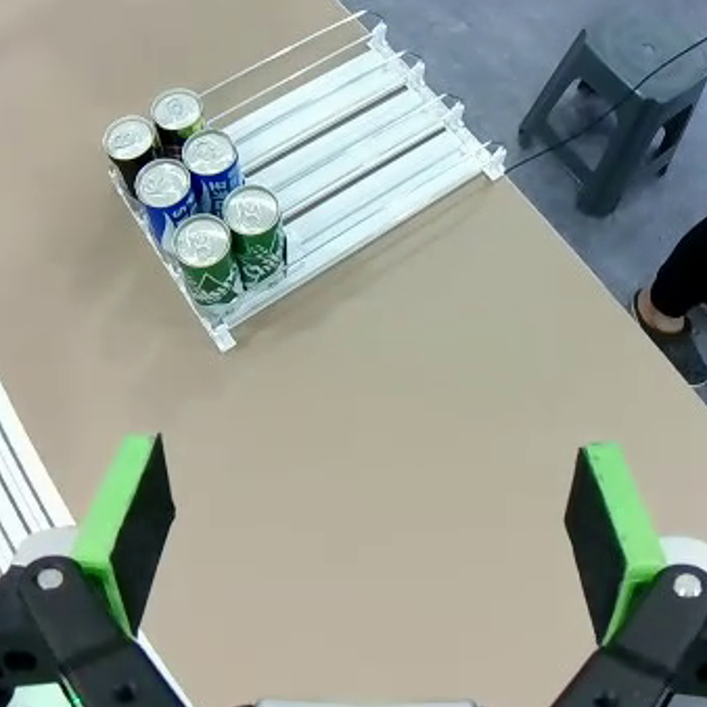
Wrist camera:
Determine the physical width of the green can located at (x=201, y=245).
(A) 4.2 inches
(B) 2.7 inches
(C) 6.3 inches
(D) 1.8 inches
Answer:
(D) 1.8 inches
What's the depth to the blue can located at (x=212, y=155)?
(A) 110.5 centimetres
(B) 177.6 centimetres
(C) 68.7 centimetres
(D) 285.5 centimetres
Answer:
(C) 68.7 centimetres
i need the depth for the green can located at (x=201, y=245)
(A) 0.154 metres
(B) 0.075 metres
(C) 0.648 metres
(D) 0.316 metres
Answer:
(C) 0.648 metres
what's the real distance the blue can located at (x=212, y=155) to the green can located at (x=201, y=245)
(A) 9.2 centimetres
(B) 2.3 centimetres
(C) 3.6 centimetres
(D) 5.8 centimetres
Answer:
(A) 9.2 centimetres
